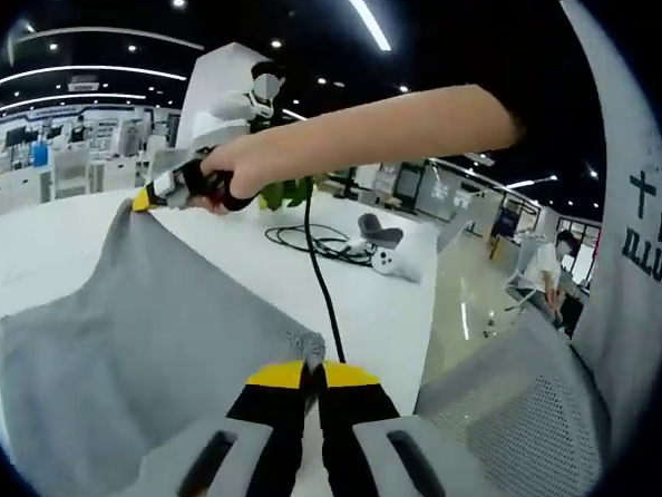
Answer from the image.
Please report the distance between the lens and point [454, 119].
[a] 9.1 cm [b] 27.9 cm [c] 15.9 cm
c
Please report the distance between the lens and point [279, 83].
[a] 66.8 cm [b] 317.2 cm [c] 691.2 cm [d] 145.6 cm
d
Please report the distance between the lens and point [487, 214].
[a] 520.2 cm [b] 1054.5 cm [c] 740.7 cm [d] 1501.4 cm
a
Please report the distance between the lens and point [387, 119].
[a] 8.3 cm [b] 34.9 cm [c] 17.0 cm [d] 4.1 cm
c
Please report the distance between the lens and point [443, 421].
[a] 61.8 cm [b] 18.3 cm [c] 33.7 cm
b
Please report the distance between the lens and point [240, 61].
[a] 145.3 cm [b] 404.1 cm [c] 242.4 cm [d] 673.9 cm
c
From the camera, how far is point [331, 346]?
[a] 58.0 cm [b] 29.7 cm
b
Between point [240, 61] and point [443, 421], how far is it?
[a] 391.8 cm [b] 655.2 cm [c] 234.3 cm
a
